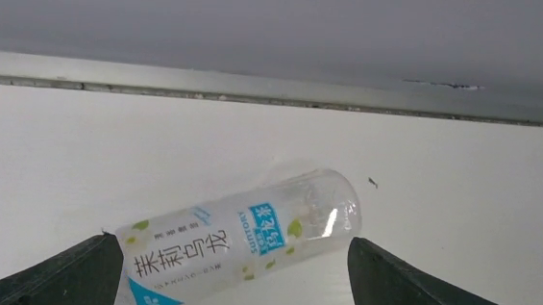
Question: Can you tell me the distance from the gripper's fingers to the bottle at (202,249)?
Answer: 11.8 cm

